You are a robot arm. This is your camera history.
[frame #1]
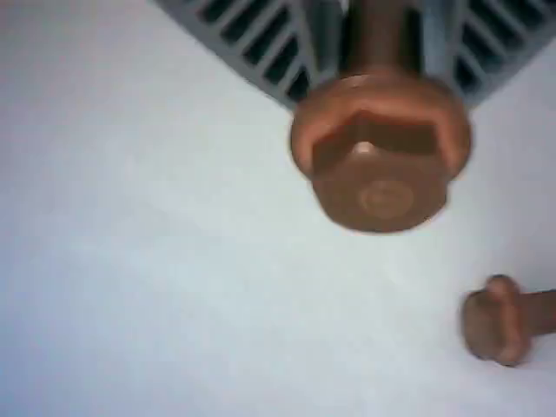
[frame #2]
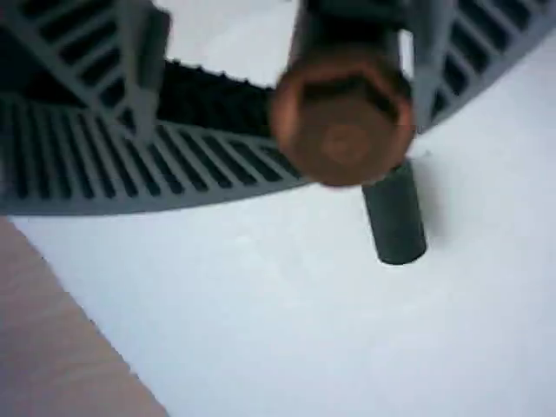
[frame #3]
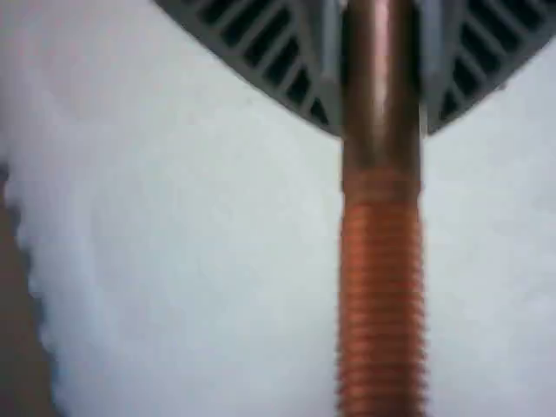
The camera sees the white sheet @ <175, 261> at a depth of 19.0 centimeters.
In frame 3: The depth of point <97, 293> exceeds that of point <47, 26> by 5.0 centimeters.
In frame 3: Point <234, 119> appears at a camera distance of 16.4 centimeters.
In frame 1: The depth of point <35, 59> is 19.3 centimeters.
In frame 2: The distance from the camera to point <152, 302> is 24.0 centimeters.
